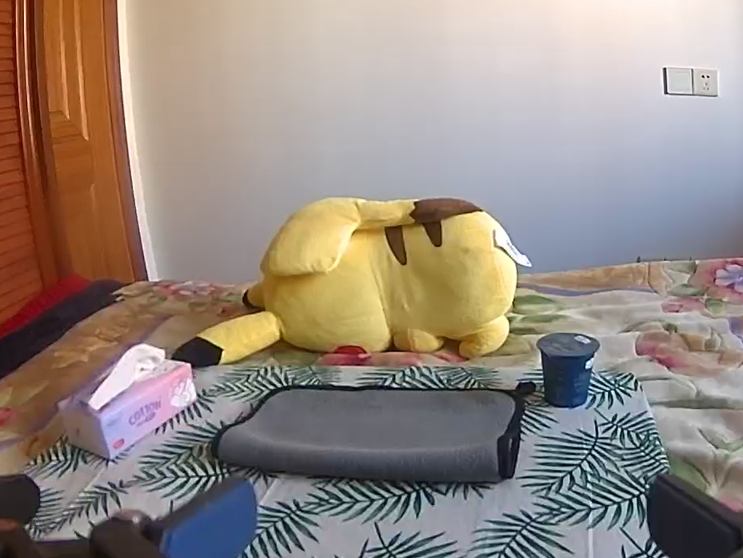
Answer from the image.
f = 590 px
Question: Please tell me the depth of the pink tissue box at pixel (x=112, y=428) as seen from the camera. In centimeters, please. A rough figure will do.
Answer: The distance from the camera to the pink tissue box at pixel (x=112, y=428) comes out to 56 cm.

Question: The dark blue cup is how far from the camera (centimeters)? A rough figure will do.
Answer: Relative to the camera, the dark blue cup sits at a depth of 63 cm.

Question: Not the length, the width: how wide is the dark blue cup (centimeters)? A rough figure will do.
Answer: Width-wise, the dark blue cup comes in at 5 cm.

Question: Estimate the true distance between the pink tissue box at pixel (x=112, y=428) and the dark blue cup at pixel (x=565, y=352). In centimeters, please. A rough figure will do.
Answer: A string stretched from the pink tissue box at pixel (x=112, y=428) to the dark blue cup at pixel (x=565, y=352) would measure 50 cm.

